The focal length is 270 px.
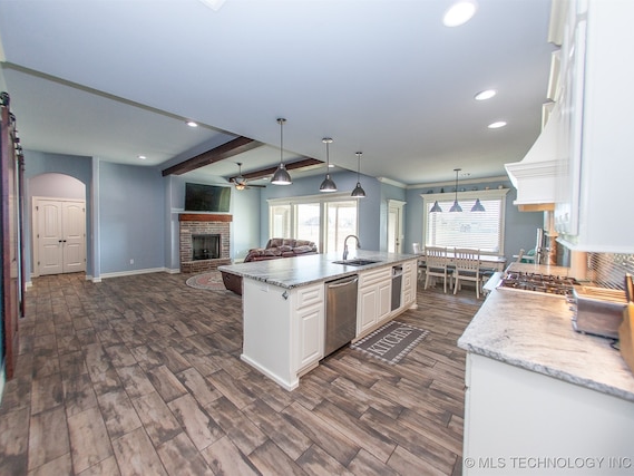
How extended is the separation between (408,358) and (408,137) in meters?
2.60

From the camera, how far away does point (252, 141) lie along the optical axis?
4022mm

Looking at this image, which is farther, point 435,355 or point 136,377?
point 435,355

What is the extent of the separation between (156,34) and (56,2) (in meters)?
0.45

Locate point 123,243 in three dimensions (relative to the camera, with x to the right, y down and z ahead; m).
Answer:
(-4.69, 0.14, 6.41)

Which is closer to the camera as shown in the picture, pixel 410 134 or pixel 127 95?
pixel 127 95

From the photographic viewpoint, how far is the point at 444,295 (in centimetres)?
518

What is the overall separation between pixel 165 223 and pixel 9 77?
486 cm

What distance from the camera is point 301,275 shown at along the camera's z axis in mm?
2456

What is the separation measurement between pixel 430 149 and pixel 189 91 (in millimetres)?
3242

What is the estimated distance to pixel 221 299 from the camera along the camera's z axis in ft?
15.3

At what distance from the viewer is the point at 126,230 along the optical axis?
646 centimetres

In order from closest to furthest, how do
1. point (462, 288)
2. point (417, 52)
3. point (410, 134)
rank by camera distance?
point (417, 52) < point (410, 134) < point (462, 288)

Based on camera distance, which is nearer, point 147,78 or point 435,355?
point 147,78

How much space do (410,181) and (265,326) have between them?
5547 millimetres

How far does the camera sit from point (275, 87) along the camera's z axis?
221 cm

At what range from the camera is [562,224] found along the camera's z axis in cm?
113

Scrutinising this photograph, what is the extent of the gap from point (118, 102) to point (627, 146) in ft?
13.3

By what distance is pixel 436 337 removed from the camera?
129 inches

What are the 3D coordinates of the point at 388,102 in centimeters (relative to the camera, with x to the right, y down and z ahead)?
(65, -124, 247)

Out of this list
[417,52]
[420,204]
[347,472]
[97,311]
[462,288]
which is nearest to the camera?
[347,472]

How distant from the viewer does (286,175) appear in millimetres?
3283

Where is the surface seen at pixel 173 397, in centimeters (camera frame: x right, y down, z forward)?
(-111, 123, 206)
